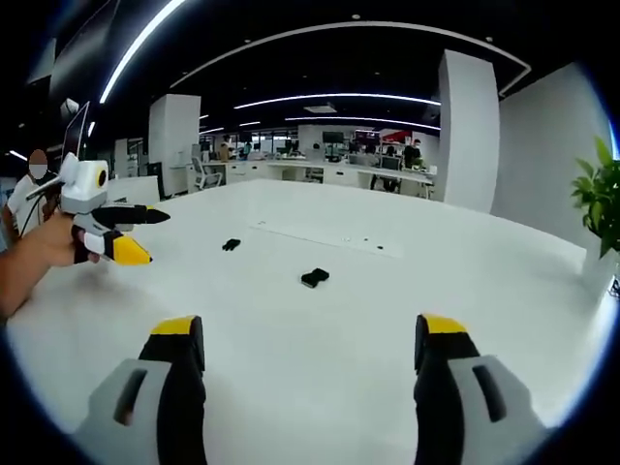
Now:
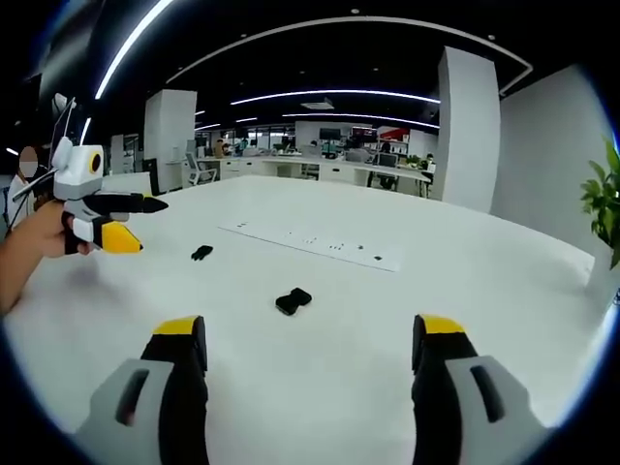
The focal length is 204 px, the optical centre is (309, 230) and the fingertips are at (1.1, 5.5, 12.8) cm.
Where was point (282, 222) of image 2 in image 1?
[296, 221]
